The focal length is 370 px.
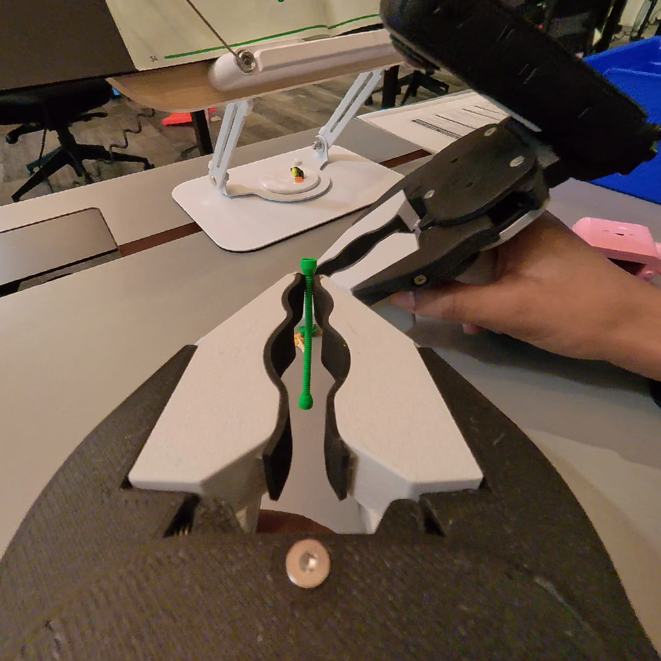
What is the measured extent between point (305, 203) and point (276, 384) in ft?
1.03

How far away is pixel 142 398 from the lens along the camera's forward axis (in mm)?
79

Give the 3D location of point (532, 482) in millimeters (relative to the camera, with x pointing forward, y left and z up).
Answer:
(68, -35, -26)

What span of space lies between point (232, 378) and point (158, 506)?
0.03 m

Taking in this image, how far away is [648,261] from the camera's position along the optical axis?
250 mm

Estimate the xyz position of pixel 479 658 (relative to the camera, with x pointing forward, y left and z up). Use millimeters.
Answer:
(45, -17, -37)

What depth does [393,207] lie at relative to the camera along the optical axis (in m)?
0.21

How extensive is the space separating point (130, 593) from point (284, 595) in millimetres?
20

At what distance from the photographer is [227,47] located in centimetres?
19.0

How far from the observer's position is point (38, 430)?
19.7 centimetres

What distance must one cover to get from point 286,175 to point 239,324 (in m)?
0.33

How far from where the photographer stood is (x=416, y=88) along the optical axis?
8.730 feet

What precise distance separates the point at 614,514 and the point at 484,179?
16.0 cm

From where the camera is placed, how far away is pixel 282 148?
0.47m

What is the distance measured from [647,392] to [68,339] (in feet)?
1.18

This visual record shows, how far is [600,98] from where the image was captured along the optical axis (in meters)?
0.14

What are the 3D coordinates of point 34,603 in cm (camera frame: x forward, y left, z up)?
(5.0, 4.0, -3.7)

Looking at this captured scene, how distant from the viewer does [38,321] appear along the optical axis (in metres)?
0.25
